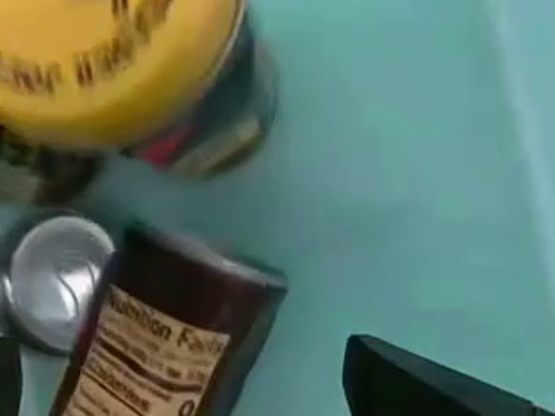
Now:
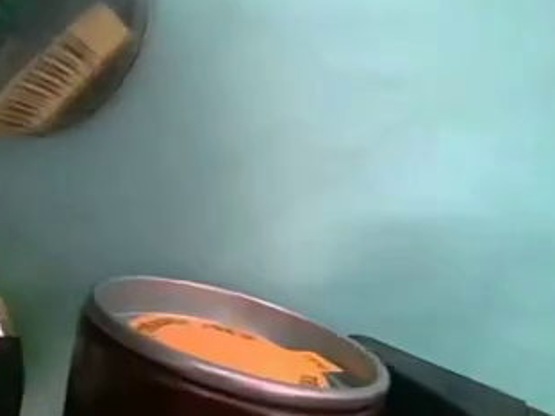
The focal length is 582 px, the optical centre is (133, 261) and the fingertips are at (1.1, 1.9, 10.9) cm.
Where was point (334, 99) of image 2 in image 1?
[364, 183]
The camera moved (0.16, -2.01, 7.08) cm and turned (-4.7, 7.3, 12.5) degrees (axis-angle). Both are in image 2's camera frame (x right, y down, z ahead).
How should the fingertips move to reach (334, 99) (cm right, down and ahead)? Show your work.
In image 1: (364, 183)
Lens distortion: small
Corrected for the turn = (364, 183) rotated by (4.7, -7.3, -12.5) degrees = (259, 99)
Parallax in x = 259 - 334 = -75 px
Pixels from centre = 259 - 133 = 126 px
Depth = (focal length * move right - pixels from centre * move ahead) / parallax = (582 * 0.16 - 126 * 7.08) / (-75) = (93.12 - 892.08) / (-75) = -798.96 / (-75) = 10.7 cm
Right of the camera = (x - centre x) * depth / focal length = (334 - 133) * 10.7 / 582 = 3.7 cm
Down from the camera = (y - centre y) * depth / focal length = (99 - 261) * 10.7 / 582 = -3.0 cm
Offset = (right, down, depth) - fingertips = (3.7, -3.0, 10.7) - (1.1, 1.9, 10.9) = (2.6, -4.9, -0.2) cm
Is that point where the fingertips would close? no
